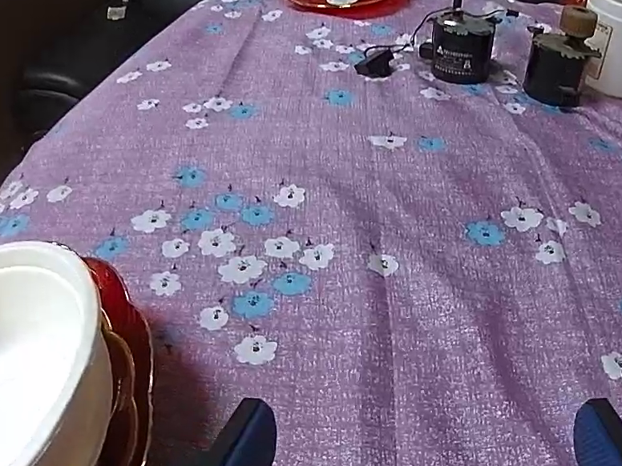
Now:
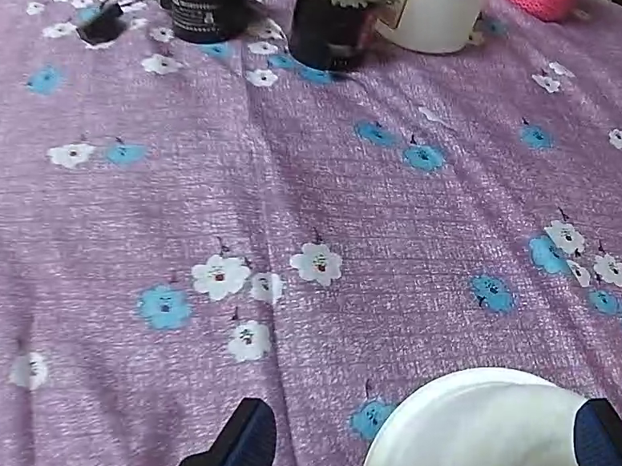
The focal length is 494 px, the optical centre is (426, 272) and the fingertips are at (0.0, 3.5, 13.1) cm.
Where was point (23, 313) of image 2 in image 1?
[372, 230]
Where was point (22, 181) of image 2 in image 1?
[349, 154]
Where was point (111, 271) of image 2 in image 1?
[440, 211]
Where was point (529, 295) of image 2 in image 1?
out of view
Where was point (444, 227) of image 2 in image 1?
out of view
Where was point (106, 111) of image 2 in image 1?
[403, 120]
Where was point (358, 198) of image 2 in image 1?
[601, 181]
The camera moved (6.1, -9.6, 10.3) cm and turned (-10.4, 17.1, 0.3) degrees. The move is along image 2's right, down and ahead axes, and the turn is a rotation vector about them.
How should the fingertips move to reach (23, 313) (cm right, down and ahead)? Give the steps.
Match in image 1: (372, 230)
Lens distortion: too large to triangulate
Depth ≈ 16.5 cm
Right of the camera ≈ -18.0 cm
Down from the camera ≈ 1.8 cm
Offset = (right, down, depth) − fingertips = (-18.0, 1.8, 16.5) − (0.0, 3.5, 13.1) = (-18.0, -1.7, 3.4) cm
Between the fingers? no
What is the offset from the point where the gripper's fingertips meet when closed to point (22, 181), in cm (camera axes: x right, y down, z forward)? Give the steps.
Match in image 1: (349, 154)
Lens distortion: too large to triangulate
Depth ≈ 19.4 cm
Right of the camera ≈ -21.6 cm
Down from the camera ≈ -4.9 cm
Offset = (right, down, depth) − fingertips = (-21.6, -4.9, 19.4) − (0.0, 3.5, 13.1) = (-21.6, -8.4, 6.3) cm
Between the fingers? no
